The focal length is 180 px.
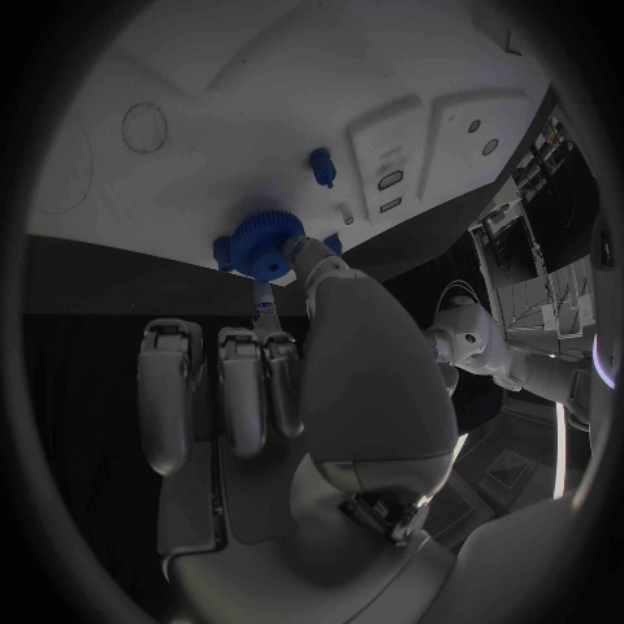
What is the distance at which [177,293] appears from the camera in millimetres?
188

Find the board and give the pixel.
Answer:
(196, 117)

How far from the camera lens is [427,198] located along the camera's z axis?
0.159 metres

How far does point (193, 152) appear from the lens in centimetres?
6.5

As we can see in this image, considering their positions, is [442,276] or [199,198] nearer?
[199,198]

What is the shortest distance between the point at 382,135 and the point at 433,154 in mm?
59

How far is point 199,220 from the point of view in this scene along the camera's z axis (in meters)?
0.108

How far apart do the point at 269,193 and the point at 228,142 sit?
0.153ft

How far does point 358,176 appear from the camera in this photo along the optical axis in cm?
12.2

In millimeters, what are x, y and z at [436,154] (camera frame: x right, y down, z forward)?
(107, -105, 99)

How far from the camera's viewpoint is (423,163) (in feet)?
0.376

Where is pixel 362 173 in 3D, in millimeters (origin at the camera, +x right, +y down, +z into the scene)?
(40, -83, 111)

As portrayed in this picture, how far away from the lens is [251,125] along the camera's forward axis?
0.067 metres

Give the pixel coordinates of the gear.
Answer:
[260, 246]

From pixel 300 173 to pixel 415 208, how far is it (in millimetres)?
169

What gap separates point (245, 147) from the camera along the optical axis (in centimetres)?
7.6

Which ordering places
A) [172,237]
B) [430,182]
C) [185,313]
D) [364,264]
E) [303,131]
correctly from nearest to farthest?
[303,131], [172,237], [430,182], [185,313], [364,264]

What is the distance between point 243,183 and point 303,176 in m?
0.042

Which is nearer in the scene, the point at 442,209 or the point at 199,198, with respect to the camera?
the point at 199,198
